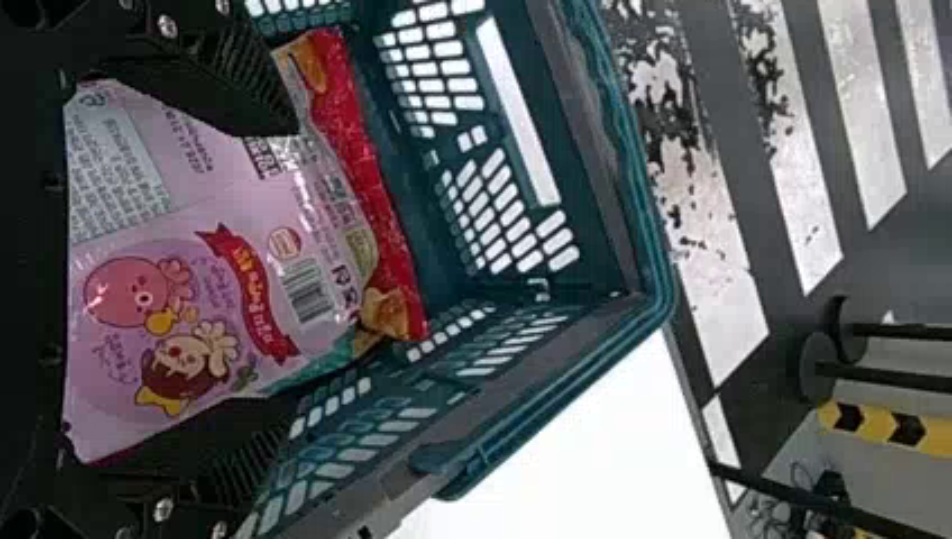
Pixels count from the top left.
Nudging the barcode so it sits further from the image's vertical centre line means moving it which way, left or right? left
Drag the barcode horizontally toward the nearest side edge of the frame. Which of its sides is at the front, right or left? left
